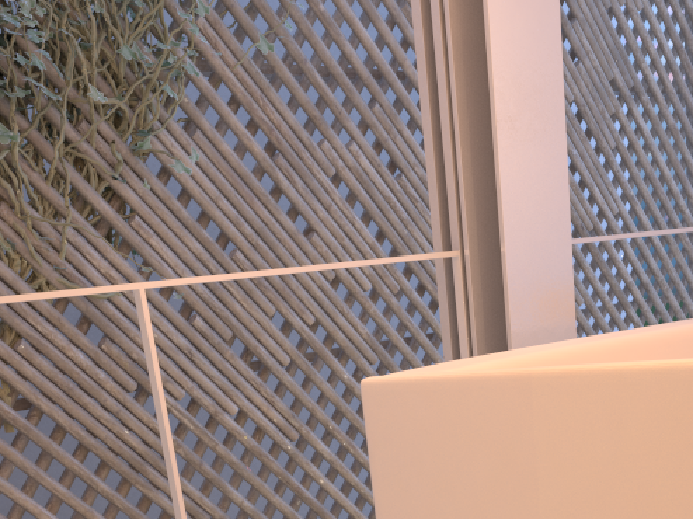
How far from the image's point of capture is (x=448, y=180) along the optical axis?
6.54ft

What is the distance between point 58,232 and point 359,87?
122cm

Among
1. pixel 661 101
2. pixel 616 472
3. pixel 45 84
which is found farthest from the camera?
pixel 661 101

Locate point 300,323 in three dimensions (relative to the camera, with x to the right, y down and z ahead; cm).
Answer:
(-14, 18, 371)

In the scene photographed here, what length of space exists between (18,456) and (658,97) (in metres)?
3.14

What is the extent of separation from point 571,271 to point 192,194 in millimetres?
1705

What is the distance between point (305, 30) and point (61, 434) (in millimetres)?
1389

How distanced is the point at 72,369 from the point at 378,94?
4.59ft

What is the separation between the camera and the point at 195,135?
11.6 ft

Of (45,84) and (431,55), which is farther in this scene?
(45,84)

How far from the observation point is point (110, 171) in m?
3.31

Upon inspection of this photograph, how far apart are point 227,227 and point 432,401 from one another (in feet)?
7.62

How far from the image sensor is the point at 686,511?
3.39 feet

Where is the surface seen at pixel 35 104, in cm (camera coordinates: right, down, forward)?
(-73, -32, 317)

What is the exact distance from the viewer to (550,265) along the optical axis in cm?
197

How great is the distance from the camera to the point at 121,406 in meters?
3.24

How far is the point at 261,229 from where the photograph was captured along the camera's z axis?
3.65m

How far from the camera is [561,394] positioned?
115 centimetres

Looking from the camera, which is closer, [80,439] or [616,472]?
[616,472]

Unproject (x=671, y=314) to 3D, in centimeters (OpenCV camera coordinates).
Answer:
(138, 21, 527)

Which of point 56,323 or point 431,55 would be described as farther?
point 56,323

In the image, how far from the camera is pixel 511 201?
6.30ft

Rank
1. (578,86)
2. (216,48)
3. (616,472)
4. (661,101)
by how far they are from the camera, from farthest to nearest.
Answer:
1. (661,101)
2. (578,86)
3. (216,48)
4. (616,472)
